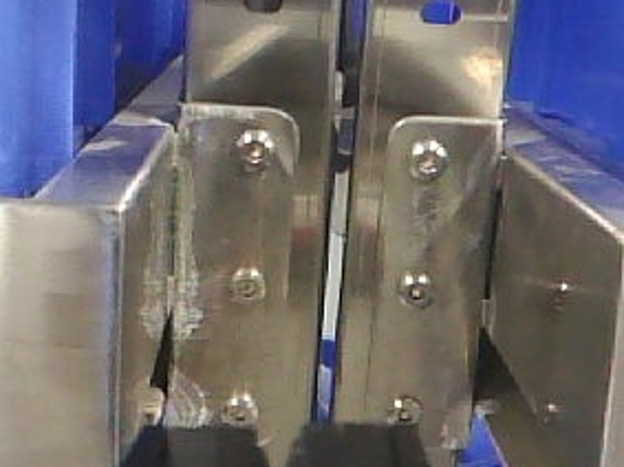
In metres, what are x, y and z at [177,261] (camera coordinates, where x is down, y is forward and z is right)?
(0.009, 0.356, -0.044)

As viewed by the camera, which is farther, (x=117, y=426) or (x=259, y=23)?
(x=259, y=23)

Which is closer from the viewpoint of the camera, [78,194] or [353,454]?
[353,454]

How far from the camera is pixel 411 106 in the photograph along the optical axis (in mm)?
355

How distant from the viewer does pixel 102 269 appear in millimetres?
236

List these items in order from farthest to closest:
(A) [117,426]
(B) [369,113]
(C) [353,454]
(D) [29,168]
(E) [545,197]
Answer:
(B) [369,113], (E) [545,197], (D) [29,168], (A) [117,426], (C) [353,454]

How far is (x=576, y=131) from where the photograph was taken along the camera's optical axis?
517 mm

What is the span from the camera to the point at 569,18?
0.550 meters

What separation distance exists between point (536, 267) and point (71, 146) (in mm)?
139

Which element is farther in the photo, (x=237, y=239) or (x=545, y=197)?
(x=237, y=239)

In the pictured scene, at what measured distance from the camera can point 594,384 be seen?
267 mm

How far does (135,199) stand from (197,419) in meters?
0.147

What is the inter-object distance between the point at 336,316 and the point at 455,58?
9.7 cm

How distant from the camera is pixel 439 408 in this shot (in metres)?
0.391

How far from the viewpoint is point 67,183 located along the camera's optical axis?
25.0 cm

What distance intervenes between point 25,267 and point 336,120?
0.145 metres

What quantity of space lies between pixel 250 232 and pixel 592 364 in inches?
5.17

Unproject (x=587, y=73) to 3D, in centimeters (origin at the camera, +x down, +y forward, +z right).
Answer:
(-7.4, 51.0, 12.7)

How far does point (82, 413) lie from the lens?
0.784ft

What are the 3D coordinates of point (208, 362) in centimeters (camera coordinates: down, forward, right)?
(4.4, 37.0, -3.5)

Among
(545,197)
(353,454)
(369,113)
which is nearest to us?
(353,454)

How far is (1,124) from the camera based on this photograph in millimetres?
272
